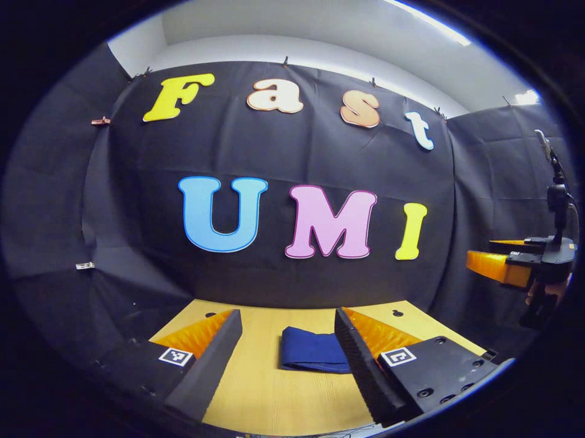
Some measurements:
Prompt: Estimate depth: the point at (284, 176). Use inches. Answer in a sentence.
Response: Seen from the camera, the point at (284, 176) lies at a depth of 30.0 inches.

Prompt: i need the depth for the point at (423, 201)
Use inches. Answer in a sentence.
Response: Measured from the camera, the point at (423, 201) is 32.2 inches away.

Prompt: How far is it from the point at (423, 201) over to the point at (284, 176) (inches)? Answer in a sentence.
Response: The 3D distance between the point at (423, 201) and the point at (284, 176) comes to 27.6 inches.

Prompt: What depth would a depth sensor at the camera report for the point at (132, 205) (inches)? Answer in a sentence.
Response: The distance from the camera to the point at (132, 205) is 28.2 inches.

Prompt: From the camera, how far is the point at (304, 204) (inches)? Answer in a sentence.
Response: The point at (304, 204) is at a depth of 30.3 inches.

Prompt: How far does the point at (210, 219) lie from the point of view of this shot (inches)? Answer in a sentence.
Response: The camera sees the point at (210, 219) at a depth of 29.2 inches.

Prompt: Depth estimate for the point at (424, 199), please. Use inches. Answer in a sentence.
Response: The range from the camera to the point at (424, 199) is 32.2 inches.

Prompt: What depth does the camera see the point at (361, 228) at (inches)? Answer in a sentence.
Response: From the lens, the point at (361, 228) is about 31.3 inches away.

